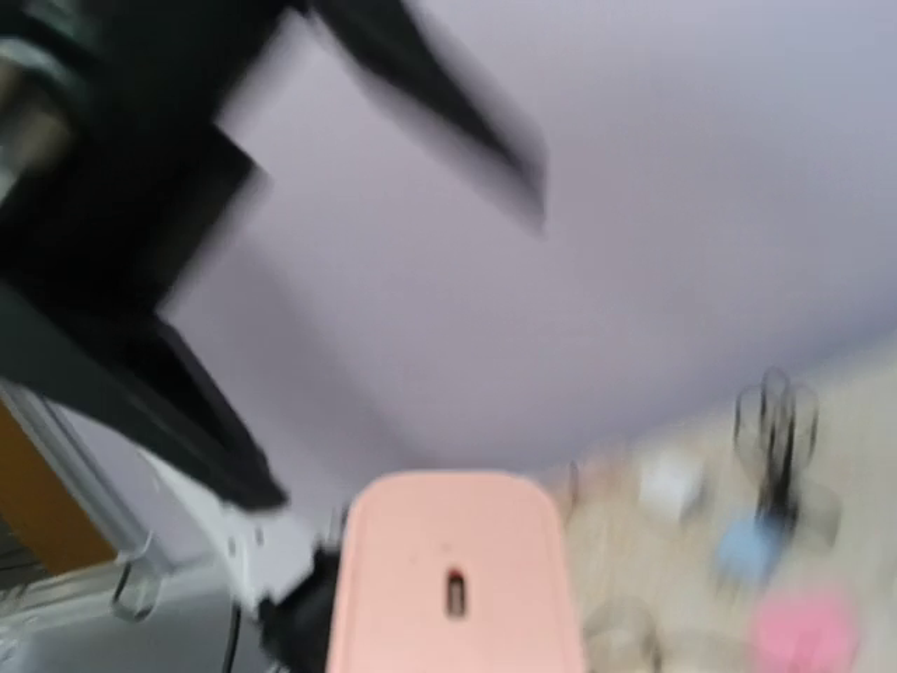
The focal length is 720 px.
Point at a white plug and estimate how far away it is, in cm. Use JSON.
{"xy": [670, 477], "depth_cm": 57.3}
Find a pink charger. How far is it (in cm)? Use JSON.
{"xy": [805, 634], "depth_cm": 42.3}
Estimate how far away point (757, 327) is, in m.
0.64
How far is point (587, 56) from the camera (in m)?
0.52
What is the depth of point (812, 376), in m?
0.66
